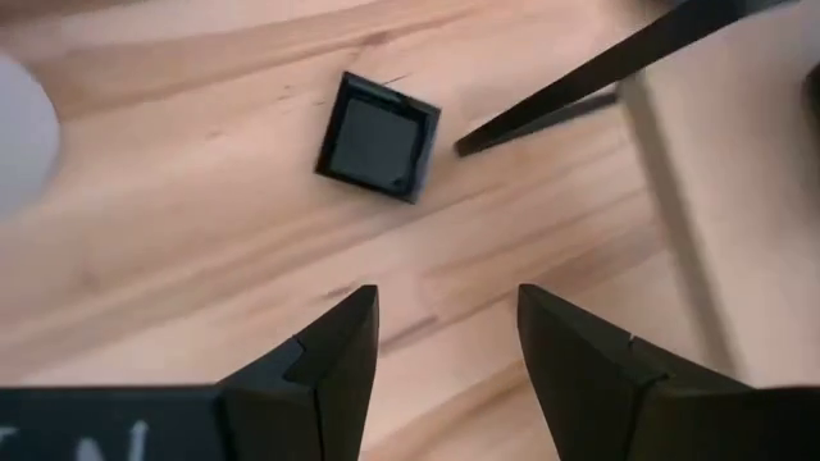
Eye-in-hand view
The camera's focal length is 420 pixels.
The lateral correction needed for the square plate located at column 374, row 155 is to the left.
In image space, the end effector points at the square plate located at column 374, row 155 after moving up.
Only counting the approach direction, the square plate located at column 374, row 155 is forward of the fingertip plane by 6 in.
